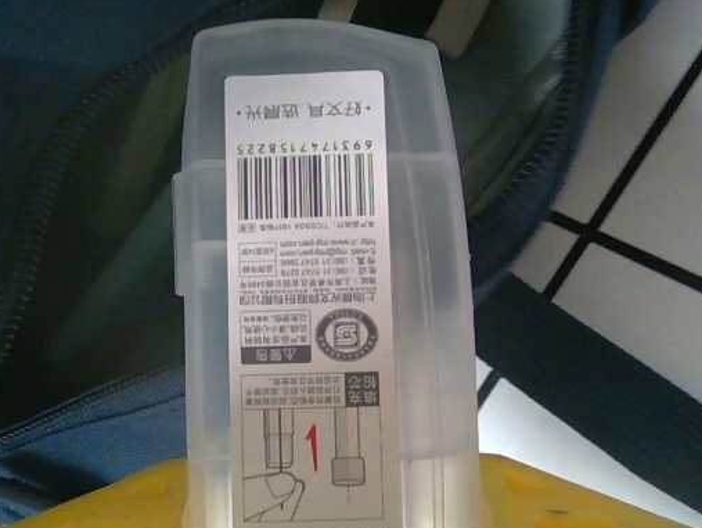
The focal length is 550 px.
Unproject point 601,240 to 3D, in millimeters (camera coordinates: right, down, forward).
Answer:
(72, -7, 161)

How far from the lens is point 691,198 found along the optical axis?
151 millimetres

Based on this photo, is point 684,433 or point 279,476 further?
point 684,433

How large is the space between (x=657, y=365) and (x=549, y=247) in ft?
0.15

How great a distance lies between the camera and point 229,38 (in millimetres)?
82

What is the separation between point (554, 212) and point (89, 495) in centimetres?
14.7

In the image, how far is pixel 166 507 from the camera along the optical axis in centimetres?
7.2

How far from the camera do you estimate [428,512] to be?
7.3cm

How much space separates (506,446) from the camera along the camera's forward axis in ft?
0.53

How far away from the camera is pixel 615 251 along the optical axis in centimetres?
15.9

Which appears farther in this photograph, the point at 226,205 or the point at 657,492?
the point at 657,492

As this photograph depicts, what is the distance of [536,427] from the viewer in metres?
0.16

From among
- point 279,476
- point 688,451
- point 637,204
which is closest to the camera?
point 279,476

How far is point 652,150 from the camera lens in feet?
0.53

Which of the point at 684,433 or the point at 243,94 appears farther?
the point at 684,433

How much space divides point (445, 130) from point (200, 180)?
0.04 m

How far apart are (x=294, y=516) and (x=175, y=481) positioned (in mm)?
21

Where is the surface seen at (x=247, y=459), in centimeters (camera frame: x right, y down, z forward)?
(-1.4, 2.6, 7.0)

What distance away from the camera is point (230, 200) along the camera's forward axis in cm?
7.6

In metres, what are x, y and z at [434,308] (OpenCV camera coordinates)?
(0.012, 0.006, 0.080)

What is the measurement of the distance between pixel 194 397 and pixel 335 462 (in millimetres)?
21

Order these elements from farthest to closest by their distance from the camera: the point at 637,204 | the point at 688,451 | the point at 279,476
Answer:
the point at 637,204
the point at 688,451
the point at 279,476
